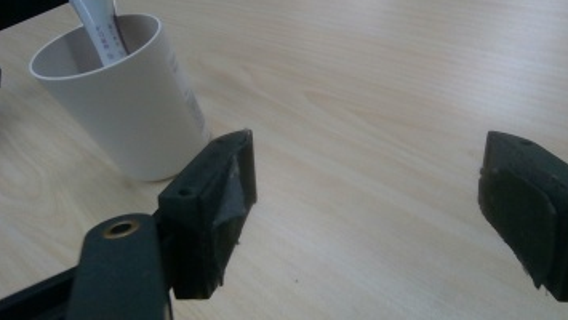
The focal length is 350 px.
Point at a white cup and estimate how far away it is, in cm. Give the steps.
Position in the image: (130, 100)
Endpoints: (88, 130), (171, 52)
Apparent size = √((171 − 88)² + (130 − 52)²) = 114 px
Physical size ≈ 7.1 cm
Distance = focal length × physical size ÷ apparent size = 350 × 7.1 ÷ 114 = 21.8 cm
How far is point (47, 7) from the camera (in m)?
0.661
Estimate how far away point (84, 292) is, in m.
0.049
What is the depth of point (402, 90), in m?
0.295
